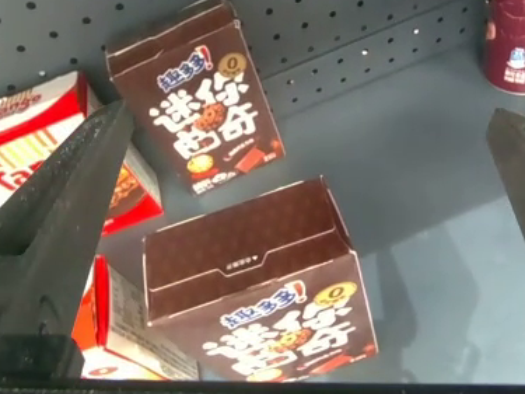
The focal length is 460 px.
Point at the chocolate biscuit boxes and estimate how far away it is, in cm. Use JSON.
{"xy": [247, 289], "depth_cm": 18.6}
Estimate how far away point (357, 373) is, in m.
0.295
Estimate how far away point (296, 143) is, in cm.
42.1
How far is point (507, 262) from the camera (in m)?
0.318
